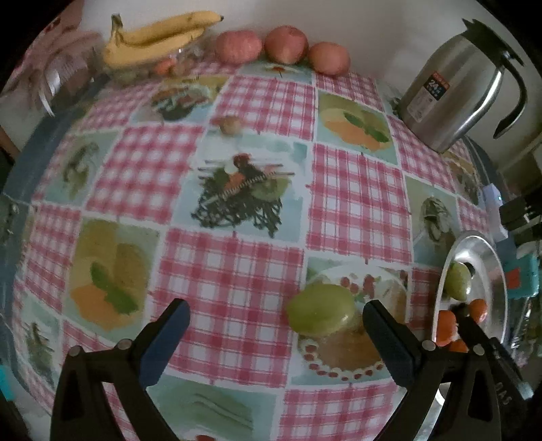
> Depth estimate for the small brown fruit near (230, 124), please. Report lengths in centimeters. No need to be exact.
19
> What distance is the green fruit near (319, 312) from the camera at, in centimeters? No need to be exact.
13
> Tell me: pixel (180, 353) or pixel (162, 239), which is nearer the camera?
pixel (180, 353)
